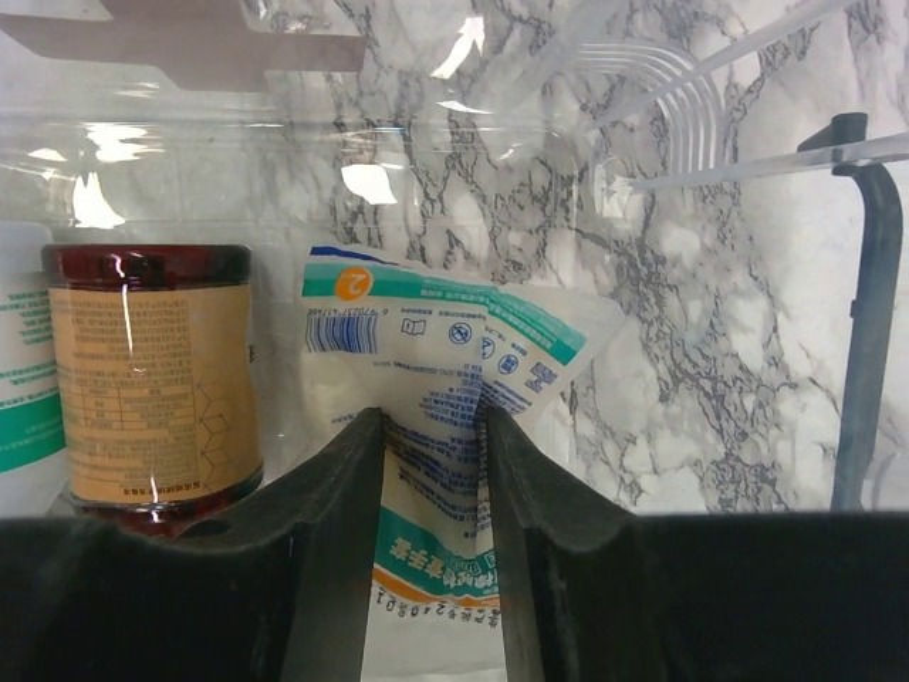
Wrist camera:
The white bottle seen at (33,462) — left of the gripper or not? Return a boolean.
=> True
